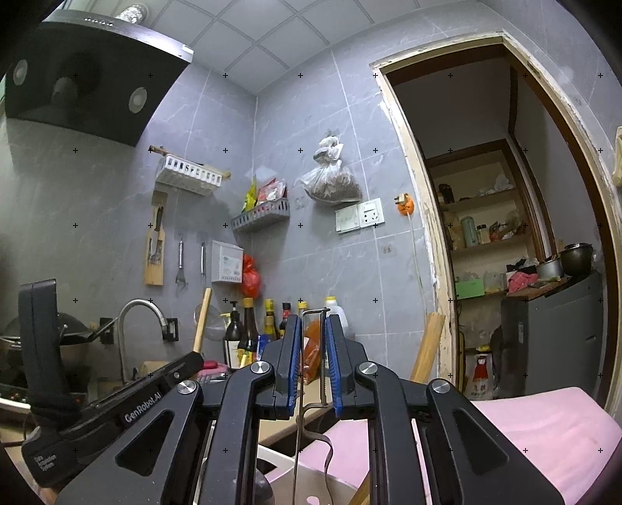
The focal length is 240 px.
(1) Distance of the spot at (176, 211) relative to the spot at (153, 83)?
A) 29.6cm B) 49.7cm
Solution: B)
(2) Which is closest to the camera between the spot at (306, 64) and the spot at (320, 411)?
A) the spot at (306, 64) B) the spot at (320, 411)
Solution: B)
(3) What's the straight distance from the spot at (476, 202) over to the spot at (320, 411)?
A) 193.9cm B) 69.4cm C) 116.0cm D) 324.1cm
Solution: A)
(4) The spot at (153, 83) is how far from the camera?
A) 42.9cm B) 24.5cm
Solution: A)
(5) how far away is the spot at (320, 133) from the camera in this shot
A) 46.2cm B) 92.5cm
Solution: B)
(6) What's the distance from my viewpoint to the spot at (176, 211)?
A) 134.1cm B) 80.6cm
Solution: B)
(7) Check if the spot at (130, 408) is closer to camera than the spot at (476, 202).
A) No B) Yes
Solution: B)
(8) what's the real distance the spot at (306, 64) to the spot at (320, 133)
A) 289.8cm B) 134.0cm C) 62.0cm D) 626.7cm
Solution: C)
